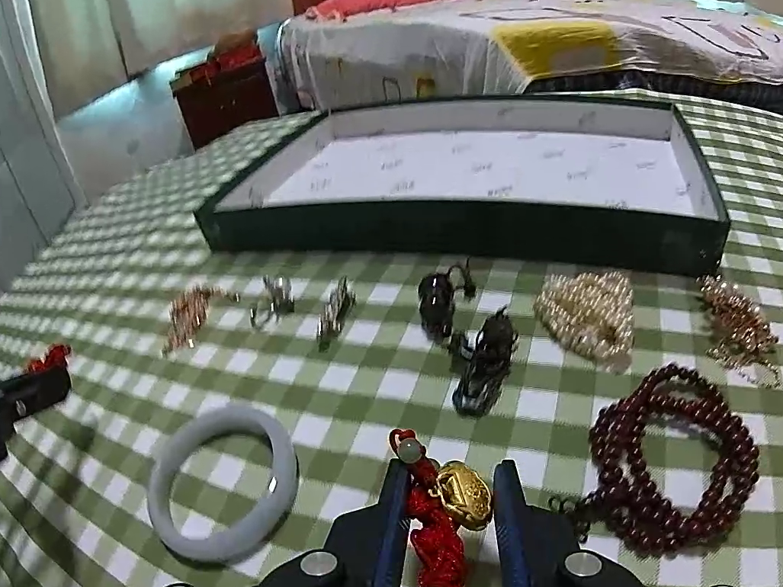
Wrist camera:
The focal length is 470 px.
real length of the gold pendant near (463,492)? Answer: 1.9 cm
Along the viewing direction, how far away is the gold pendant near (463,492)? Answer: 11.8 cm
